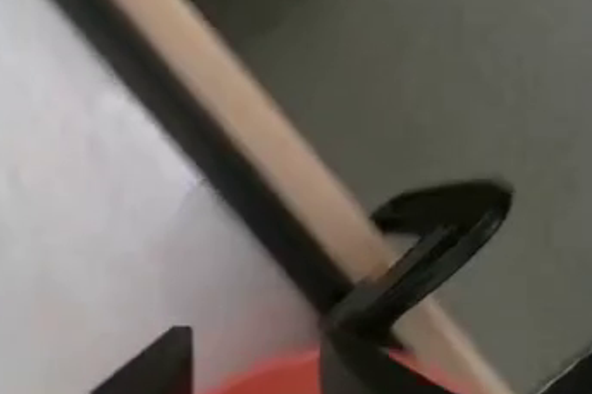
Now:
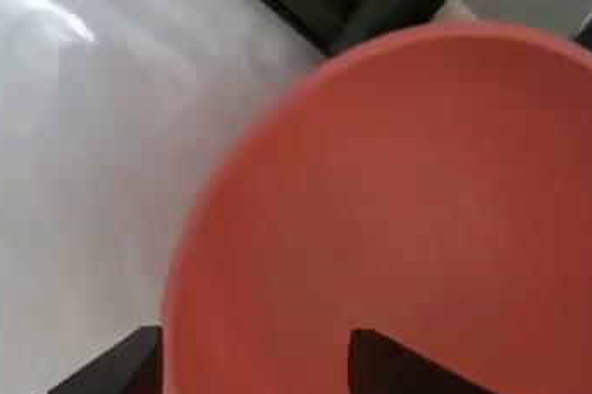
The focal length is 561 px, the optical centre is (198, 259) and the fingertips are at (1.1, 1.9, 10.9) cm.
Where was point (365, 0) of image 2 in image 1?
[349, 296]
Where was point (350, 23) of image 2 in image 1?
[336, 306]
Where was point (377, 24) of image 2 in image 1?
[350, 320]
